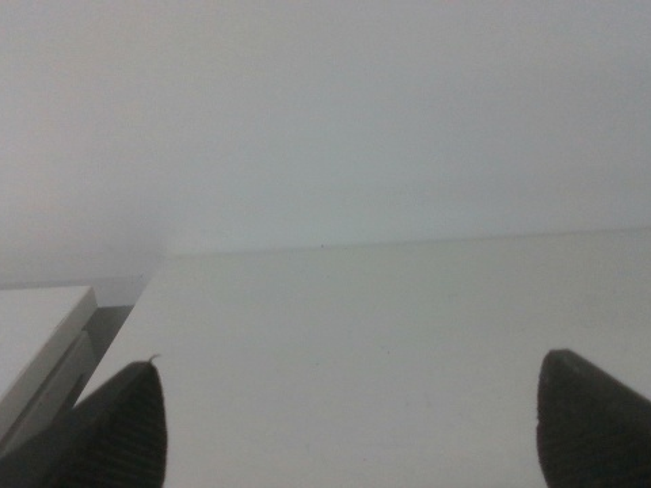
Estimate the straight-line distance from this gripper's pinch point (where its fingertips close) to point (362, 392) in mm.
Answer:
317

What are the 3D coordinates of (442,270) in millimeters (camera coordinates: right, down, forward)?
(111, 25, 580)

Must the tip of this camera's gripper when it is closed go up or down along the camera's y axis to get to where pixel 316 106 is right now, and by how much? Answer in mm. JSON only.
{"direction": "up", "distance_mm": 162}

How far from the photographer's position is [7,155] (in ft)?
2.047

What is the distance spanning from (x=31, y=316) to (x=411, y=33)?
0.432 m

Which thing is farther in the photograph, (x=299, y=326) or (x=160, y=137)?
(x=160, y=137)

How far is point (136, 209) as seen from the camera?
2.116 ft

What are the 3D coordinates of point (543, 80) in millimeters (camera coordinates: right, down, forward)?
(205, -154, 576)

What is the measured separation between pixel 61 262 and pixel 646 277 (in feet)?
1.914

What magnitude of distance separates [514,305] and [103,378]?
33.2 cm

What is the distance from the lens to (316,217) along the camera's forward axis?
0.641 meters

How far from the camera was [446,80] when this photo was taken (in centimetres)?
57.8

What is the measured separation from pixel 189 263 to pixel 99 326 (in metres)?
0.113

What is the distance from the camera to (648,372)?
1.367 ft

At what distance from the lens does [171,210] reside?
644 mm

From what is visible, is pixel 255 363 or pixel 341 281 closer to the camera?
pixel 255 363

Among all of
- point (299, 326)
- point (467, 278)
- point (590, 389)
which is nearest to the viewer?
point (590, 389)

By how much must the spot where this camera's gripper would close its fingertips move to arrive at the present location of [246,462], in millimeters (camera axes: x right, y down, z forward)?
(-54, 104, 255)

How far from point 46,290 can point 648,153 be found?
2.004 feet

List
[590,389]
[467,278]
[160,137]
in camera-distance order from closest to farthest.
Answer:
[590,389] < [467,278] < [160,137]

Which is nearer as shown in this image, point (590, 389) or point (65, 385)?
point (590, 389)

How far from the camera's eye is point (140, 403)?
105mm

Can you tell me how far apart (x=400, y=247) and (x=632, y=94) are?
0.263 m

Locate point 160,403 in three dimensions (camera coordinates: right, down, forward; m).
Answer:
(-0.031, 0.030, 0.116)

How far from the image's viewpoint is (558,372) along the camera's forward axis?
10.7 cm

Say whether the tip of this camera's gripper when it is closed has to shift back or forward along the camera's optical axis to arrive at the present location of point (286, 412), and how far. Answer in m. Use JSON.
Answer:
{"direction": "forward", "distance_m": 0.295}

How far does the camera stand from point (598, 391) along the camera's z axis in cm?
9.6
